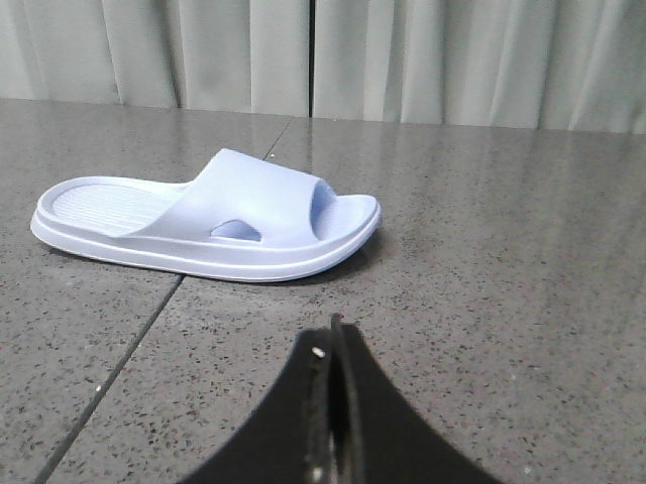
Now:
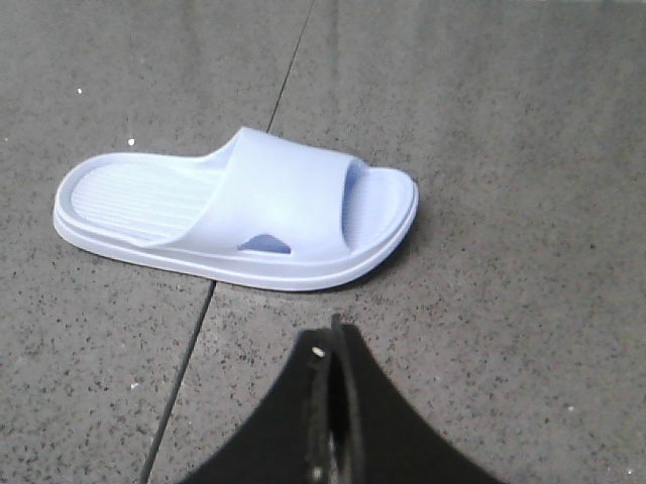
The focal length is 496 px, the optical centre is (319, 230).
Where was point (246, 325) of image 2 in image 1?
[211, 305]
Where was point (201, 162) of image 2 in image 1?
[181, 187]
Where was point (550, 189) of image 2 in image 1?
[501, 227]
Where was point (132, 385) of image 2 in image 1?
[86, 346]
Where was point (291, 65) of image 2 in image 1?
[269, 151]
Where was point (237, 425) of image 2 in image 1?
[193, 376]
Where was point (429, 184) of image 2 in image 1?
[392, 221]
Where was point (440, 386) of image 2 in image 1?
[405, 351]
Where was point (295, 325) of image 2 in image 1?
[261, 306]
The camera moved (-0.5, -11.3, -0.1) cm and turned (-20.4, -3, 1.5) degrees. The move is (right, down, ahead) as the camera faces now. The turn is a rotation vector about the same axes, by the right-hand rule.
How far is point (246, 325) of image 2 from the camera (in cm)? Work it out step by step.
In image 1: (211, 305)
Lens distortion: small
Without the rotation = (211, 305) rotated by (20.4, 3, -1.5) degrees = (237, 129)
Disparity in y = 129 - 325 = -196 px
Pixels from centre = 129 - 230 = -101 px
Depth = (focal length * move down - pixels from centre * move ahead) / disparity = (496 * (-11.3) - (-101) * (-0.1)) / (-196) = (-5604.8 - 10.1) / (-196) = -5614.9 / (-196) = 28.6 cm
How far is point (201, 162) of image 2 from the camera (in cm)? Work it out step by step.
In image 1: (181, 187)
Lens distortion: small
Without the rotation = (181, 187) rotated by (20.4, 3, -1.5) degrees = (193, 1)
Disparity in y = 1 - 162 = -161 px
Pixels from centre = 1 - 230 = -229 px
Depth = (focal length * move down - pixels from centre * move ahead) / disparity = (496 * (-11.3) - (-229) * (-0.1)) / (-161) = (-5604.8 - 22.9) / (-161) = -5627.7 / (-161) = 35.0 cm
